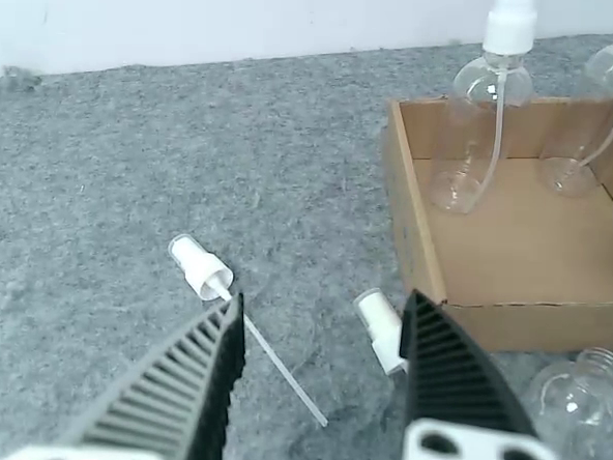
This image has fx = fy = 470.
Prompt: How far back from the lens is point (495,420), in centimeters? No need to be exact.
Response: 8 centimeters

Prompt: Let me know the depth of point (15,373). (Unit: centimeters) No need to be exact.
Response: 26 centimeters

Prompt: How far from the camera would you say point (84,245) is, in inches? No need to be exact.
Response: 12 inches

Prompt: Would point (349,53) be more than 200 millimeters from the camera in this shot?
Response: yes

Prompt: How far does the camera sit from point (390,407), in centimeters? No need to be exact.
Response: 24 centimeters

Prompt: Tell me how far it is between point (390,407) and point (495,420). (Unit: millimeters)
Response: 173 millimeters

